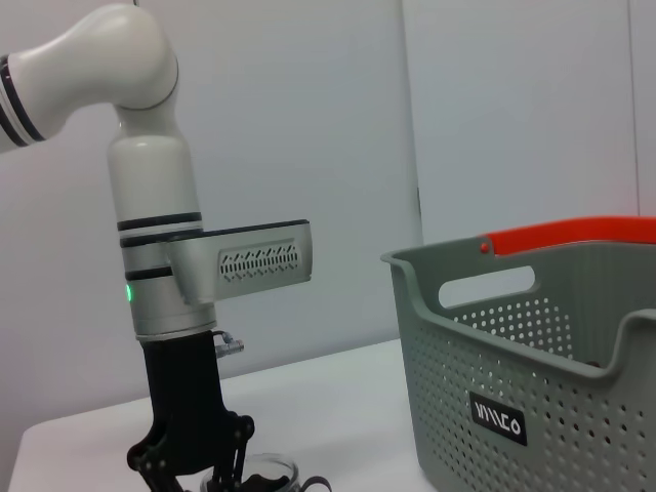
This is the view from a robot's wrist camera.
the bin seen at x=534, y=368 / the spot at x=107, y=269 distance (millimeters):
661
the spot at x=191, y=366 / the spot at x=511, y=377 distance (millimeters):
234
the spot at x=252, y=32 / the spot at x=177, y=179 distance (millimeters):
470
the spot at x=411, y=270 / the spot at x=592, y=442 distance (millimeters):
193
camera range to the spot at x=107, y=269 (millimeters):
861
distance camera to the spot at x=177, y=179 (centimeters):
48
